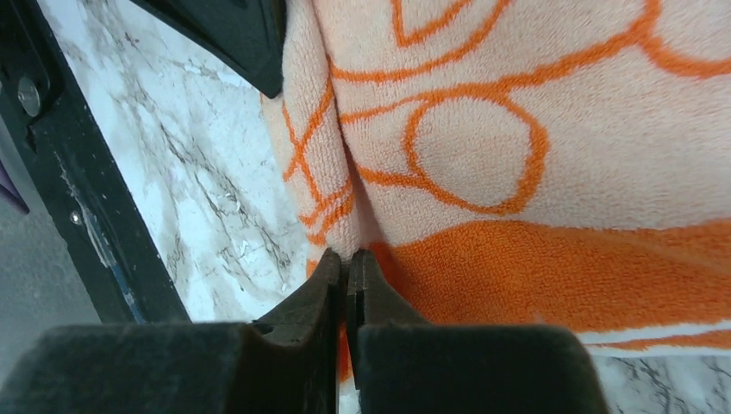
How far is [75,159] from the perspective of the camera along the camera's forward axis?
30.1 centimetres

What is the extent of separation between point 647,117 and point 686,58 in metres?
0.017

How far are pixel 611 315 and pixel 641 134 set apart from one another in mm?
57

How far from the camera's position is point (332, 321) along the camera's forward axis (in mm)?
79

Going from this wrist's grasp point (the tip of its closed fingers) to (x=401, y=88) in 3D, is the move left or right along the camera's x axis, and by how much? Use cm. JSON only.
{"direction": "right", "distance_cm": 1.9}

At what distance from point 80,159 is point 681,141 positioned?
14.76 inches

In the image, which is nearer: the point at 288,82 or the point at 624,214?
the point at 624,214

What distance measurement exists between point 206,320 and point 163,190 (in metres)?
0.096

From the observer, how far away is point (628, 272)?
11.6 centimetres

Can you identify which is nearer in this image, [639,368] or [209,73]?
[639,368]

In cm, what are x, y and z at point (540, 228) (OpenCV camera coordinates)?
(5.9, 0.7, 12.7)

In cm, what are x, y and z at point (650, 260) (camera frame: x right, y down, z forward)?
(8.6, 1.5, 11.3)

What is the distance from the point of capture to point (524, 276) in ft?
0.430

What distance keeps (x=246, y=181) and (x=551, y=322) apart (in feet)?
0.549

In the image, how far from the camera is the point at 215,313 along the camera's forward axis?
25.8 centimetres

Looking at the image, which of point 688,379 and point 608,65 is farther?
point 688,379

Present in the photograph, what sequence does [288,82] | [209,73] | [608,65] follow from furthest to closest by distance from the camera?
[209,73] > [288,82] > [608,65]

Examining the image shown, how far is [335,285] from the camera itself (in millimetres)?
105

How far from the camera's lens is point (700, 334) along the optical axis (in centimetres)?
11.2

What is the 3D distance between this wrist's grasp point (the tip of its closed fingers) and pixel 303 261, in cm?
6.7

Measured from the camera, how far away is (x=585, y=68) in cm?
11.0

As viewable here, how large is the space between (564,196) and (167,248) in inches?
10.08

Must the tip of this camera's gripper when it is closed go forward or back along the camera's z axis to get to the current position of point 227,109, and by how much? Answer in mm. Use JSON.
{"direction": "forward", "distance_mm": 59}

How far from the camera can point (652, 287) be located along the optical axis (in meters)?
0.114

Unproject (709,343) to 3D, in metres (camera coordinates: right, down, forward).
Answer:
(0.104, 0.041, 0.113)

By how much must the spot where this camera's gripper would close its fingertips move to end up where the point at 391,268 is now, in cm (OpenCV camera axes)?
(1.6, 0.6, 0.5)

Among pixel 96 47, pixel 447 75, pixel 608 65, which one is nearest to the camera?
pixel 608 65
